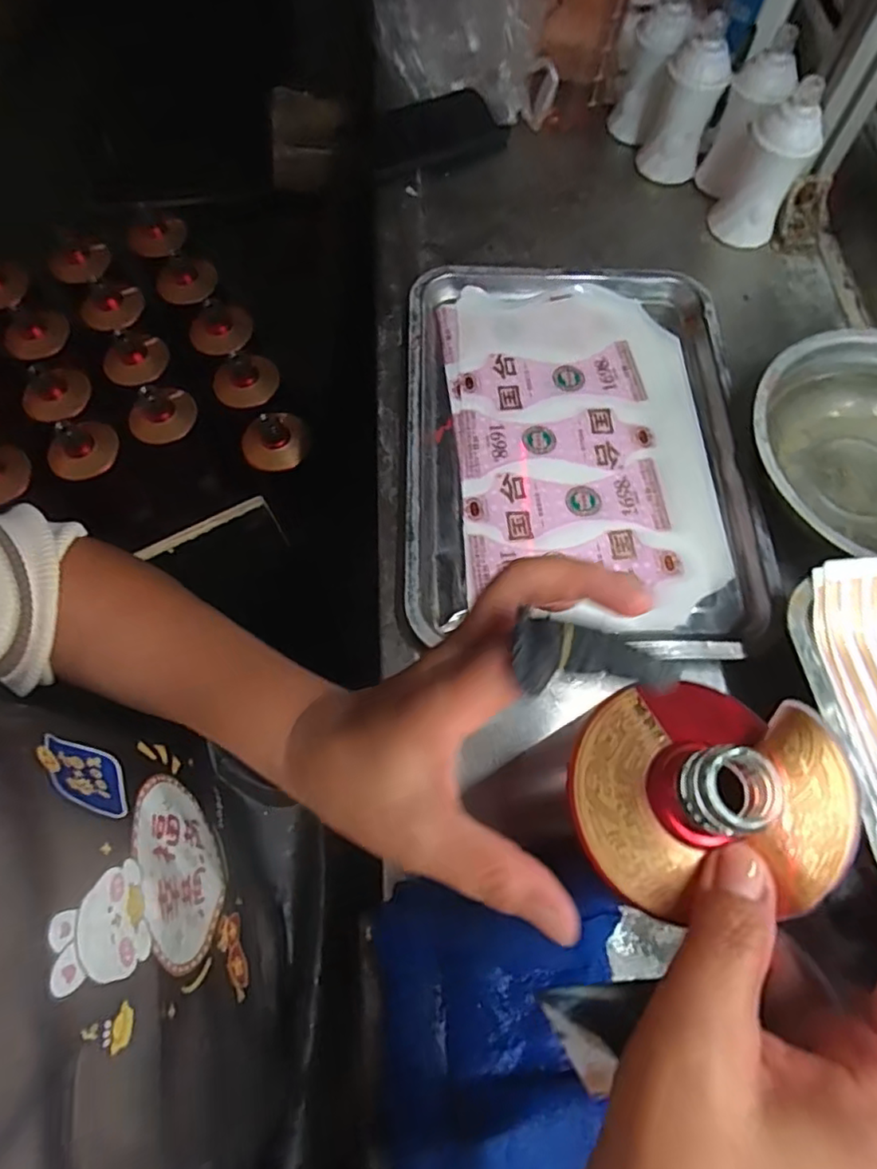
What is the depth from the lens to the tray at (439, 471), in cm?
45.6
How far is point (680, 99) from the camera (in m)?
0.53
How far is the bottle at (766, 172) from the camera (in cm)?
51.5
